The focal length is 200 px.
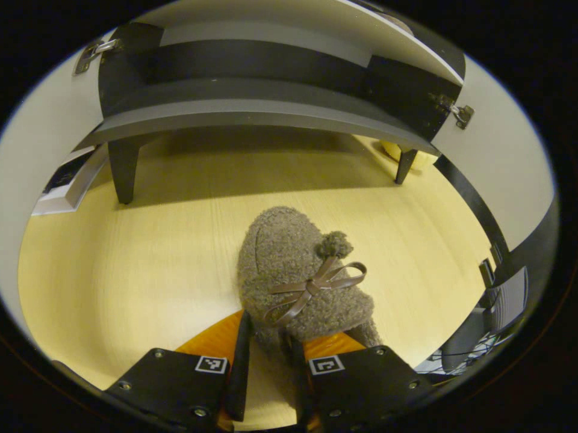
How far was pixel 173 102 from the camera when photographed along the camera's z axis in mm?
126

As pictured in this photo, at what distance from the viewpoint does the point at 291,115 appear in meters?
0.144

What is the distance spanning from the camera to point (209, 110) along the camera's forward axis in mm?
120

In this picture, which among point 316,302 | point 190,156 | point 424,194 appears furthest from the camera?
point 424,194

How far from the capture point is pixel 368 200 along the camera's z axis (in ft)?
0.914

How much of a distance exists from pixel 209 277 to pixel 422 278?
0.275 metres

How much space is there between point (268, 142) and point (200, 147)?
11.7cm

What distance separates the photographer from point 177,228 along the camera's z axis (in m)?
0.175

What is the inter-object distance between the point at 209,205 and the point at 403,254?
0.864 ft

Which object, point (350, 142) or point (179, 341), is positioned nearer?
point (179, 341)

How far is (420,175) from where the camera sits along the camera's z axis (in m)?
0.409

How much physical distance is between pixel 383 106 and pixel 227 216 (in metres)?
0.417

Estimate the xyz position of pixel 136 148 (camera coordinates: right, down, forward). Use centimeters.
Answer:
(-14.9, -8.0, 13.6)

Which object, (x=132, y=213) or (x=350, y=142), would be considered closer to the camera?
(x=132, y=213)

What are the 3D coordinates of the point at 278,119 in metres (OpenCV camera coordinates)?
(-0.007, -0.094, 0.145)

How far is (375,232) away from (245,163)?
0.694 ft

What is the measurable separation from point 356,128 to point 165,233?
0.234 m

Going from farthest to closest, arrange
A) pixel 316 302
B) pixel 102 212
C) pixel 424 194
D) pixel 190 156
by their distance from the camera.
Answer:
pixel 424 194 → pixel 190 156 → pixel 102 212 → pixel 316 302

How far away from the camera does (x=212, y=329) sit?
9.5 centimetres

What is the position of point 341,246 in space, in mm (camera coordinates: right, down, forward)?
(36, 22, 124)

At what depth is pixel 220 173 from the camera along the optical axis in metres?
0.238

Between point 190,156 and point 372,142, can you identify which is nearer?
point 190,156

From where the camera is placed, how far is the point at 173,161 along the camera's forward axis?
233 mm
